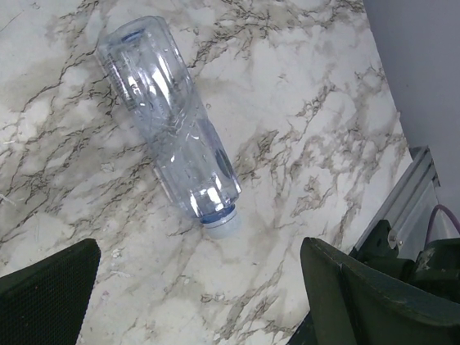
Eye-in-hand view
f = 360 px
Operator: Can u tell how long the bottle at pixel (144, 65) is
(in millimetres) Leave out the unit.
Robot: 182
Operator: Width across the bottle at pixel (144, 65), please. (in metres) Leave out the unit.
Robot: 0.052
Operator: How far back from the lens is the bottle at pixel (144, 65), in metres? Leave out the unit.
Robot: 0.264
